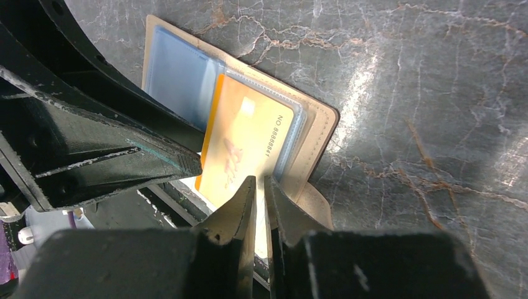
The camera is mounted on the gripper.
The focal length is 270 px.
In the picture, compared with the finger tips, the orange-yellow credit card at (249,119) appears higher.
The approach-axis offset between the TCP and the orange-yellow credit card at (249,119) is 2.7 centimeters.
